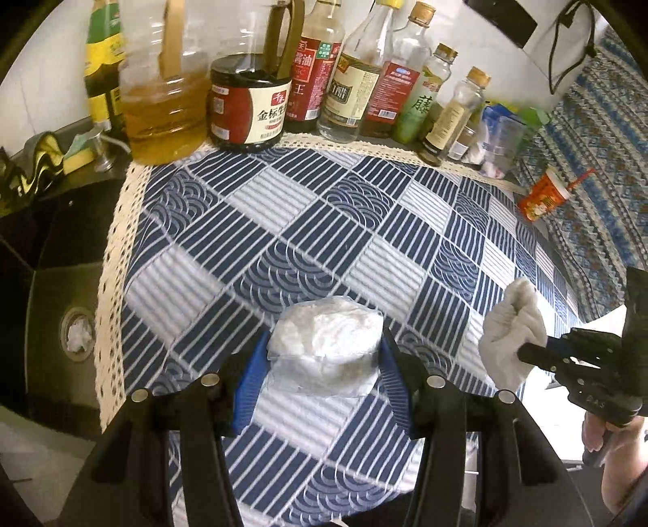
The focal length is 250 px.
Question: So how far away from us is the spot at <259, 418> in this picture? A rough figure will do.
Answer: 17 centimeters

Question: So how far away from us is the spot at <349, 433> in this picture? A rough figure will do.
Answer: 18 centimeters

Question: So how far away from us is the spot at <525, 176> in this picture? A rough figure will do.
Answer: 50 centimeters

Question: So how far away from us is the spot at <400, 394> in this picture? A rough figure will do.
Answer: 8 centimeters

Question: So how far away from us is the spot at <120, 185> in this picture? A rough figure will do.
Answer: 22 centimeters

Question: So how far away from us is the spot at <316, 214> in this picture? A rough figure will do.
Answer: 27 centimeters

